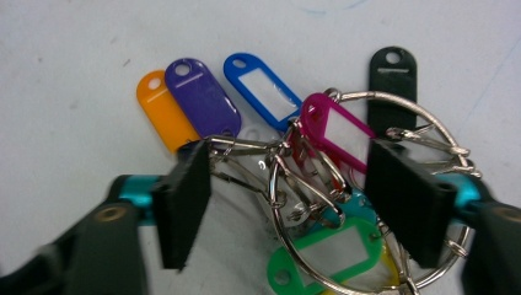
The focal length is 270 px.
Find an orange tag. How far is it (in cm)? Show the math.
Position in the image: (160, 117)
Endpoints: (149, 119), (177, 104)
Size in the image = √((177 − 149)² + (119 − 104)²) = 32 px
Real size ≈ 1.5 cm
Distance = focal length × real size / size in the image = 270 × 1.5 / 32 = 12.7 cm
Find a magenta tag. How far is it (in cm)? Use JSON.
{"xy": [334, 130], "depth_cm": 10.6}
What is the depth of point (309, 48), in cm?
13.4
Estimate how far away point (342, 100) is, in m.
0.124
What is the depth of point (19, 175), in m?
0.121
